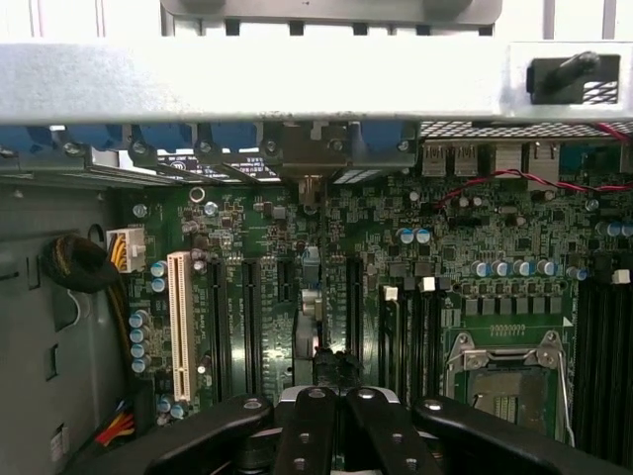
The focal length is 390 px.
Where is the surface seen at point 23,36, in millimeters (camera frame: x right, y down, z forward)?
(-183, -129, 242)

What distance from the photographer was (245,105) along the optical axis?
0.079 meters

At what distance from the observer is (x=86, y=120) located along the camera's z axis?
7.9 centimetres

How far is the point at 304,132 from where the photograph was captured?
0.115 m

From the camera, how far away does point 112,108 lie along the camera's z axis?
0.078 m

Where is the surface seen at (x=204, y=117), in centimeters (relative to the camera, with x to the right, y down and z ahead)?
(-2.3, -2.6, 8.0)

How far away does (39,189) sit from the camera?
0.166 metres

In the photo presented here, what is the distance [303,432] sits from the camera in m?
0.086

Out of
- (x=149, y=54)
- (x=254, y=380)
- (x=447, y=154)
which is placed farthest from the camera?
(x=254, y=380)

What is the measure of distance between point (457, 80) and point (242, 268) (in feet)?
0.567

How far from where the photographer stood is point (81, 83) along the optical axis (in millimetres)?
77

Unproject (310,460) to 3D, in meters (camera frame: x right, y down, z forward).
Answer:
(-0.001, 0.042, 0.074)

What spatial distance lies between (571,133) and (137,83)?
188mm

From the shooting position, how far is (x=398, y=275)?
0.759ft

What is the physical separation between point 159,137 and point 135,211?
13.5 cm

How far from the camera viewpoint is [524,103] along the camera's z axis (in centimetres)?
8.1

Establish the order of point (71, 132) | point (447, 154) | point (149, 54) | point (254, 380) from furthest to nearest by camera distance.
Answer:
point (254, 380), point (447, 154), point (71, 132), point (149, 54)

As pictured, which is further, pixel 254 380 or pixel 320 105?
pixel 254 380

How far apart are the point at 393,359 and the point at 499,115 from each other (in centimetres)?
18.4

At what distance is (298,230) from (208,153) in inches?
4.56

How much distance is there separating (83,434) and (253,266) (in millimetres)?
122

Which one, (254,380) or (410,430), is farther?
(254,380)

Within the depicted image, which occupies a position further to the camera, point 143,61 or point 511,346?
point 511,346
